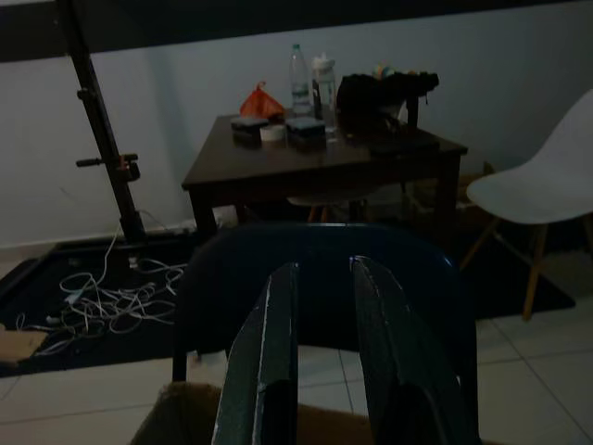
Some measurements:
From where the camera stands, is the spot at [366, 370] or the spot at [281, 126] closer?
[a] the spot at [366, 370]
[b] the spot at [281, 126]
-> a
From where the camera stands, is the spot at [337, 226] or the spot at [230, 393] closer?
[a] the spot at [337, 226]
[b] the spot at [230, 393]
-> b
From where the camera stands, is the spot at [264, 347] or the spot at [358, 301] closer?
[a] the spot at [358, 301]
[b] the spot at [264, 347]
-> b
how far the spot at [337, 226] from the spot at [325, 162]
[a] 274 mm
[b] 413 mm
[c] 181 mm
[d] 624 mm
-> b
